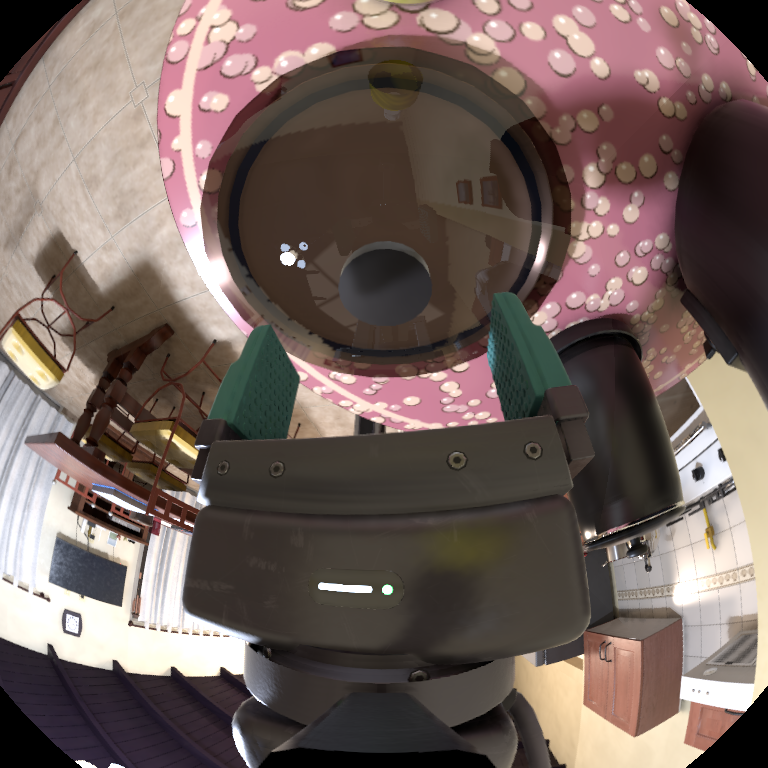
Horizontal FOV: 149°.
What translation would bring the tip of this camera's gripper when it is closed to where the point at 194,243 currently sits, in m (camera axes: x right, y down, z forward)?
(-0.169, -0.105, 0.073)

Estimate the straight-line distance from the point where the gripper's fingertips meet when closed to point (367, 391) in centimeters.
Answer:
24.0

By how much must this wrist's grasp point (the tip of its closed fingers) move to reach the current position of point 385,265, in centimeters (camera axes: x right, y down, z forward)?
(0.1, -4.1, 1.5)

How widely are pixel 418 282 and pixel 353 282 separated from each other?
0.035 metres

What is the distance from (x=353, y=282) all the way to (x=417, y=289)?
0.035 m

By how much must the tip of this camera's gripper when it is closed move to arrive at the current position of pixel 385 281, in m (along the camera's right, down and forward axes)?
(0.001, -0.035, 0.022)

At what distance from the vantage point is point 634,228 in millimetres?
174

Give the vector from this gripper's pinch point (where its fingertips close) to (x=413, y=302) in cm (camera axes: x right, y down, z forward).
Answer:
(1.7, -2.6, 3.3)

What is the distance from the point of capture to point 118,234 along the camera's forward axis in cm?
73.5

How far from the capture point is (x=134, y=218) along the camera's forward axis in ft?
2.313

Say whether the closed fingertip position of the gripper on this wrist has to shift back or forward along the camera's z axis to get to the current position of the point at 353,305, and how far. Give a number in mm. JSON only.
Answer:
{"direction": "forward", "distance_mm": 35}

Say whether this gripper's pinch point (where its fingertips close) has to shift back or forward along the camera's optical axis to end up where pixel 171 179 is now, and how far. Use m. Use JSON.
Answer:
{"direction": "forward", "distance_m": 0.023}

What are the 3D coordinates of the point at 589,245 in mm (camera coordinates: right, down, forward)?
(184, -124, 198)

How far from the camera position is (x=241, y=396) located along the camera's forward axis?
0.097 m

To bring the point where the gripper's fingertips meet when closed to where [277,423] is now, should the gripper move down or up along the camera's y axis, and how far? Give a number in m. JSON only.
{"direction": "down", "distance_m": 0.037}

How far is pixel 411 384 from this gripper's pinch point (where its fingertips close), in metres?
0.229

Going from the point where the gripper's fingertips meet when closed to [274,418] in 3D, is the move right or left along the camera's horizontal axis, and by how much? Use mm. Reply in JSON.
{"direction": "left", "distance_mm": 46}

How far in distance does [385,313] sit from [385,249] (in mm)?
42

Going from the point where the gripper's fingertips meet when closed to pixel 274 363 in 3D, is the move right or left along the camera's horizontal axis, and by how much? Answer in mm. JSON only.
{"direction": "left", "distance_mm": 48}

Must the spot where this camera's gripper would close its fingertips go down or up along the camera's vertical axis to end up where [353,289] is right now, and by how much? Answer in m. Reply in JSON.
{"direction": "up", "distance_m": 0.032}
